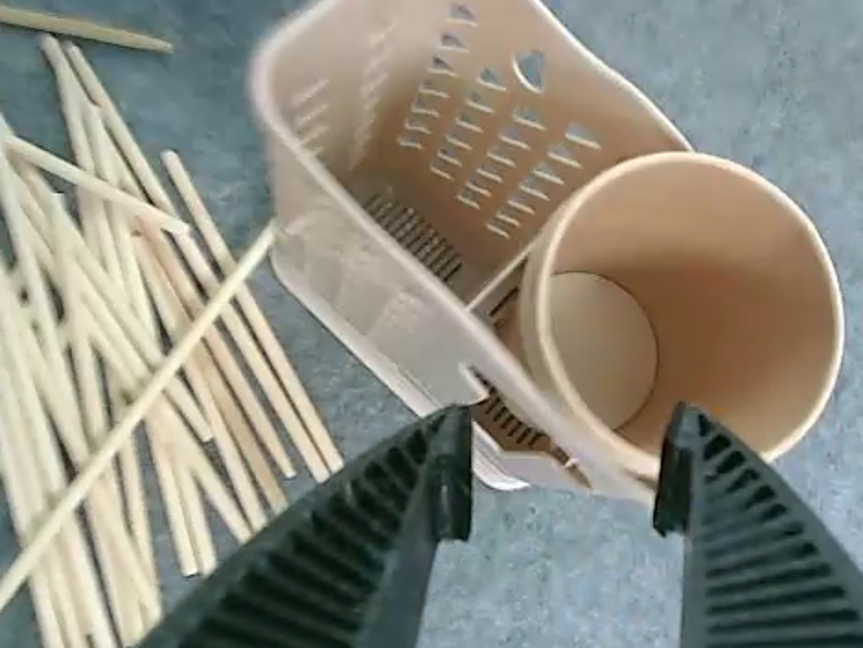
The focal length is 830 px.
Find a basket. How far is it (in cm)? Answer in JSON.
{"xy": [435, 113], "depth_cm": 28.4}
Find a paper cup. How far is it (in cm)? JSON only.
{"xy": [679, 282], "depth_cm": 25.6}
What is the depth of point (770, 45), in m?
0.424
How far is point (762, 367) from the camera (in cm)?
21.7
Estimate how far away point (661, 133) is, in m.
0.216
